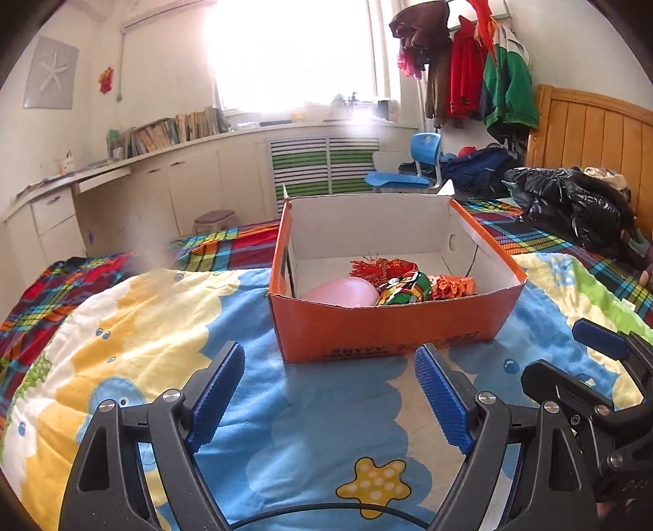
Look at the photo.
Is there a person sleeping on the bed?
No, nobody is on the bed.
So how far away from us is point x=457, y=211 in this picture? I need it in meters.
0.291 m
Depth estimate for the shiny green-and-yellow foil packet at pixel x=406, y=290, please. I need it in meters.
0.193 m
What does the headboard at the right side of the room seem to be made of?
It seems to be made of wood.
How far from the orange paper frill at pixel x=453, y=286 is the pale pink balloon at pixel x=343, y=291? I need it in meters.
0.107 m
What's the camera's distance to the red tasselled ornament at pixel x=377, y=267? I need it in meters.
0.296 m
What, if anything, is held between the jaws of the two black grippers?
Neither gripper is holding anything.
